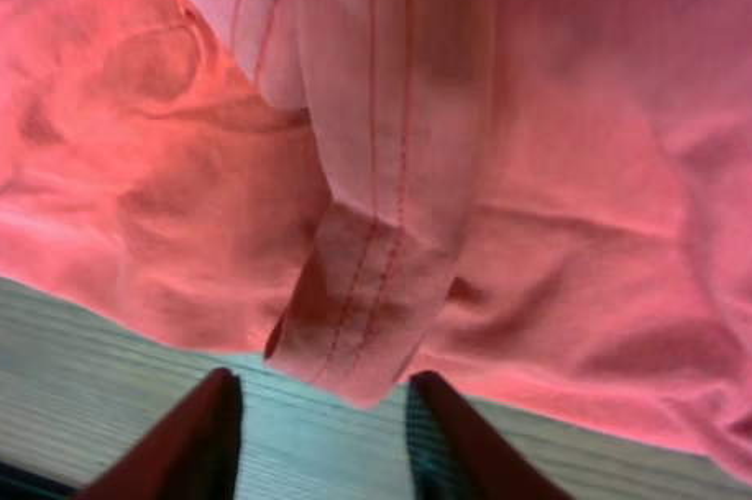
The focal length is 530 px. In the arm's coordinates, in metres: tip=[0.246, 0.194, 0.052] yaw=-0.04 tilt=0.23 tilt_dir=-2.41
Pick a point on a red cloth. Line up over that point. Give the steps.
Red cloth: pixel (521, 205)
Where the gripper would land: (341, 299)
Offset right in the picture ≈ 0.039 m
Offset up in the picture ≈ 0.012 m
Picture right, in the arm's axes = (cos(yaw), sin(yaw)) = (cos(-0.04), sin(-0.04)) = (0.999, -0.040)
Picture up, in the arm's axes = (-sin(yaw), cos(yaw)) = (0.040, 0.999)
Move = offset right × picture right + offset up × picture up = 0.039 × (0.999, -0.040) + 0.012 × (0.040, 0.999) = (0.039, 0.010) m
Goal = tip + move = (0.246, 0.194) + (0.039, 0.010) = (0.285, 0.204) m
Length of the move = √(0.039² + 0.010²) = 0.040 m
Lined up to begin with (within 0.02 m)? 0.040 ≥ 0.02, so no
